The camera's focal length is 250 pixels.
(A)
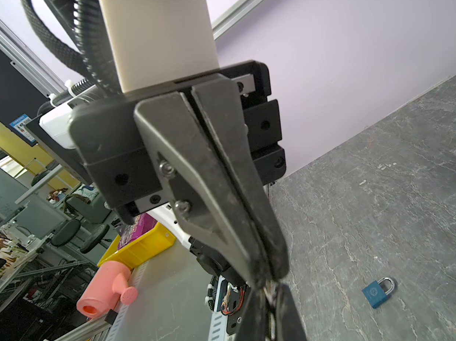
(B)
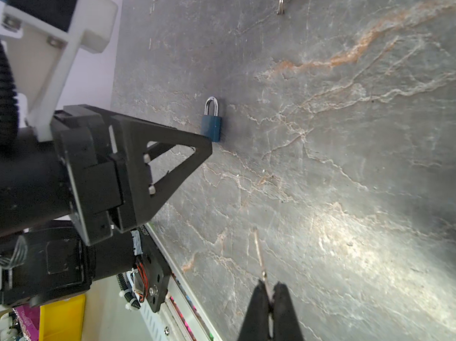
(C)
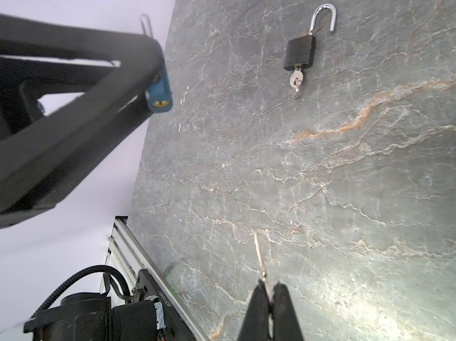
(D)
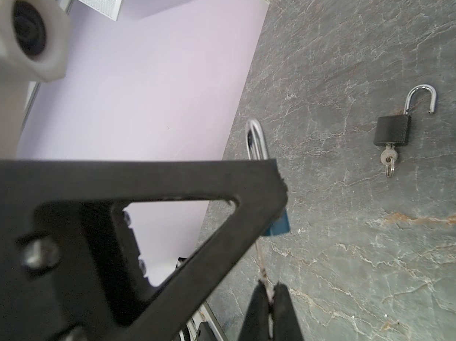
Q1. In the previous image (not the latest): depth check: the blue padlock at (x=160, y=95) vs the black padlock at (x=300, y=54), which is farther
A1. the black padlock

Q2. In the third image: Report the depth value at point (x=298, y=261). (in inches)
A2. 8.9 inches

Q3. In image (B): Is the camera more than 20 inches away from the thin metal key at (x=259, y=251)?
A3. no

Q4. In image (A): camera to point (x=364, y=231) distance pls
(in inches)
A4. 15.5 inches

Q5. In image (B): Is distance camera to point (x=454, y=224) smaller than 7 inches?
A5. yes

